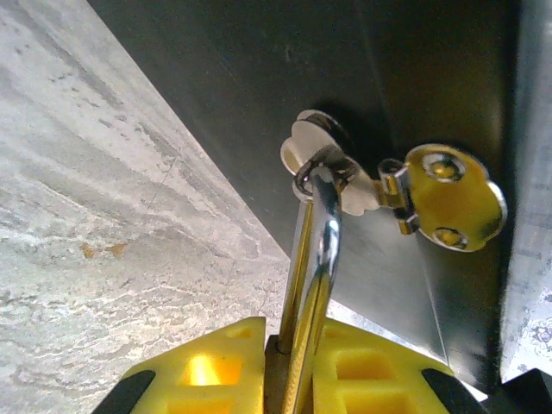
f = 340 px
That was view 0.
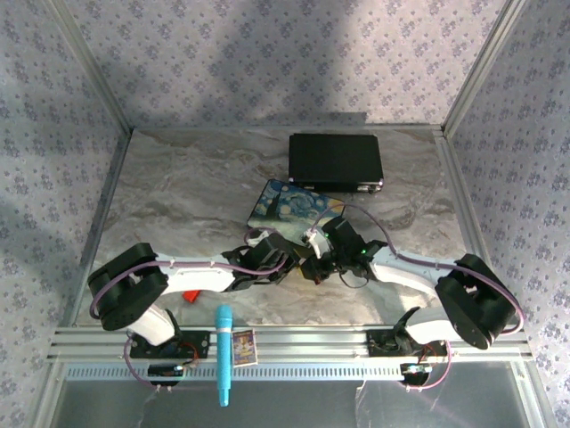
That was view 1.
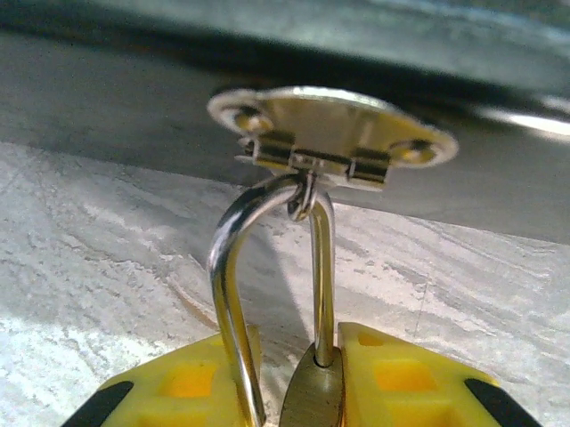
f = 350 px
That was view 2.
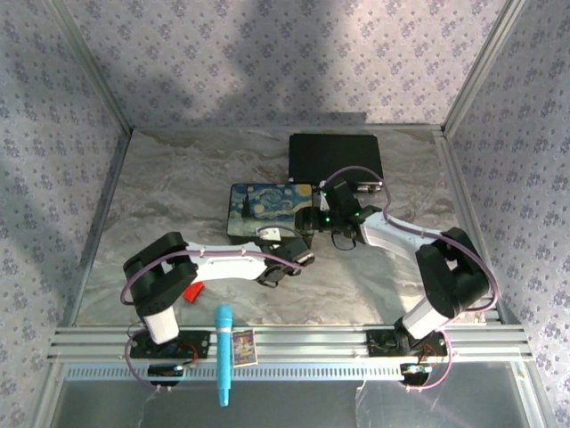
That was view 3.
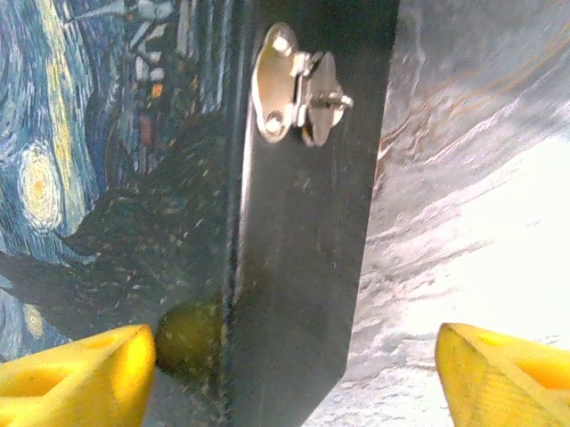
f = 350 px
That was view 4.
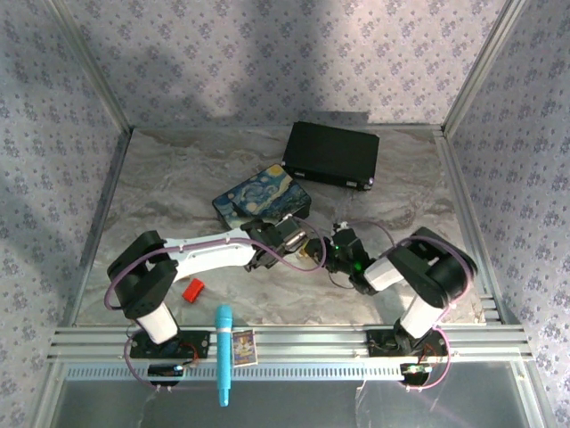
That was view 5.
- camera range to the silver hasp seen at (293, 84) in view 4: 2.9 in
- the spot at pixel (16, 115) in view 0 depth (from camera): 2.8 in
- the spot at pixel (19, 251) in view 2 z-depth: 4.2 in
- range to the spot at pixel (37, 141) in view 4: 4.4 in
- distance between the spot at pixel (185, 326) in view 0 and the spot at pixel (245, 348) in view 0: 2.3 in
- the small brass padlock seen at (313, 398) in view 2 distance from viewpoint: 3.2 in
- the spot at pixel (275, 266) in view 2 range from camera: 4.3 in
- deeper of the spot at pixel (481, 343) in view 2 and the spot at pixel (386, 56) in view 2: the spot at pixel (481, 343) in view 2
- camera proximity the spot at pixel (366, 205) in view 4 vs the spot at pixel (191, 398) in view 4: the spot at pixel (191, 398) in view 4
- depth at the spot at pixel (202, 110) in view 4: 2.8 in
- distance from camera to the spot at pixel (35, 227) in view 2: 4.2 in
